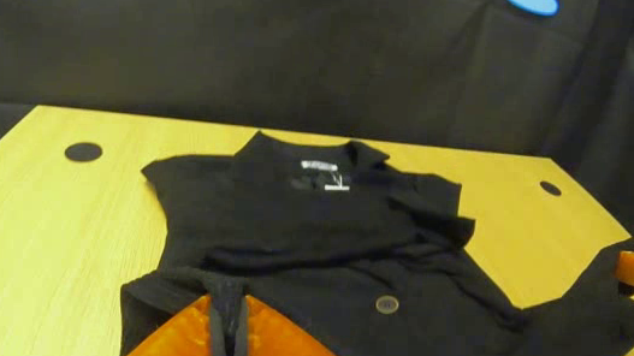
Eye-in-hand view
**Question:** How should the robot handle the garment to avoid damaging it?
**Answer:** Grip the fabric gently and lift it slowly so that it doesn't snag or stretch.

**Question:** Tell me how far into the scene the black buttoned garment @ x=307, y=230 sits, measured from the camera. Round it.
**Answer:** Around 14 inches.

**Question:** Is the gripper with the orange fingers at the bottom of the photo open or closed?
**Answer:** Closed, or nearly so, on the fabric

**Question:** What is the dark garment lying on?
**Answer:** A light wooden table

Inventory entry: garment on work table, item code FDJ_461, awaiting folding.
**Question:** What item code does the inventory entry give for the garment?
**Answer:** The item code given for the garment is FDJ_461.

